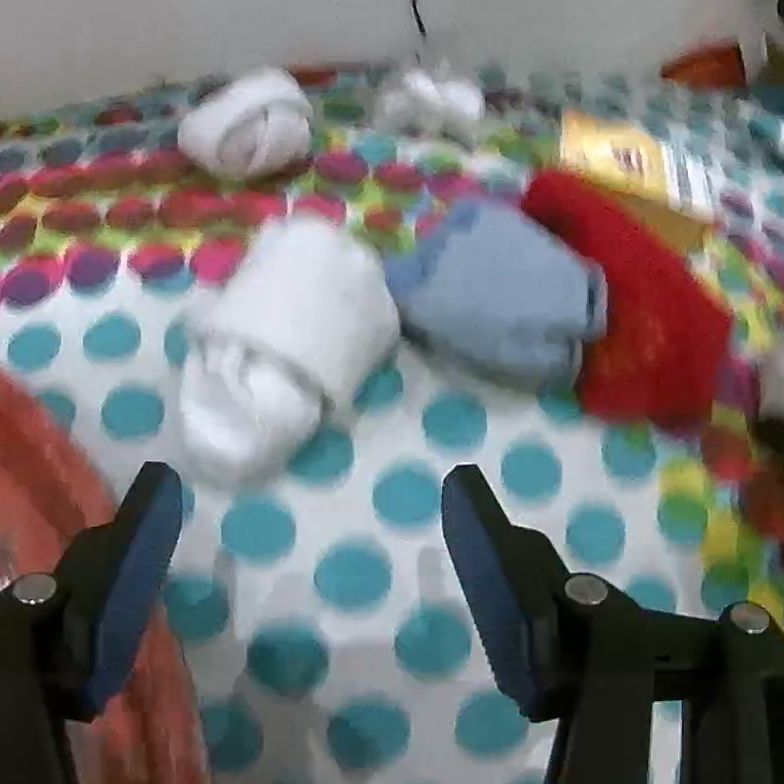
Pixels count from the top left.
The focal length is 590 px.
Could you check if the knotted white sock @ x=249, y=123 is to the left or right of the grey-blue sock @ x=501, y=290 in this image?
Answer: left
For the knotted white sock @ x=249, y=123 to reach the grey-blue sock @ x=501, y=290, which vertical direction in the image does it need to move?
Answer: down
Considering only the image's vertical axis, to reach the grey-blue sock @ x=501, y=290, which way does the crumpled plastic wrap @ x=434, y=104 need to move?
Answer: down
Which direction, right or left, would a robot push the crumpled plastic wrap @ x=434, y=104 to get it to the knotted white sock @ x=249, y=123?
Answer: left
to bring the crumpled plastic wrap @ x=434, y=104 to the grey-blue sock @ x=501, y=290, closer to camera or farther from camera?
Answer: closer
